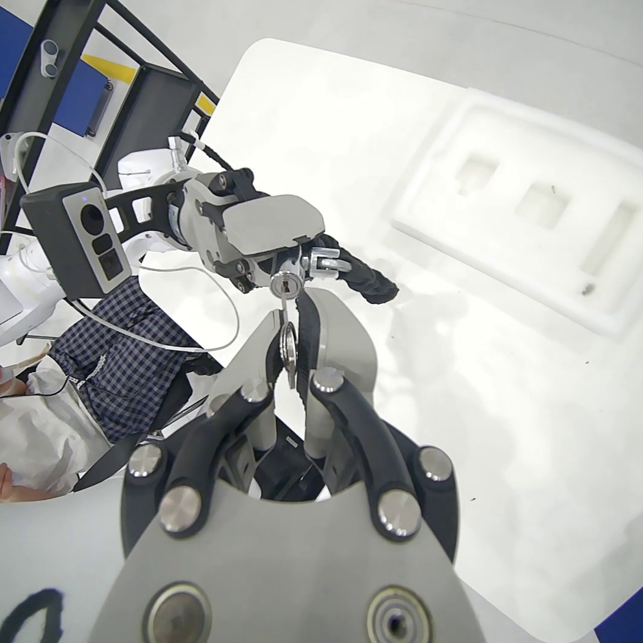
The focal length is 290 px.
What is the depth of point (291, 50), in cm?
53.6
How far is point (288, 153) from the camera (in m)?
0.533
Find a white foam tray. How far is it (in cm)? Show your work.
Location: (546, 204)
Opposite edges: (508, 284), (589, 129)
Size in pixels = √((589 - 508)² + (284 - 129)²) = 175 px
Real size ≈ 21.5 cm
Depth = focal length · real size / size in pixels = 290 · 21.5 / 175 = 35.6 cm
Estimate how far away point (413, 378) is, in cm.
43.2
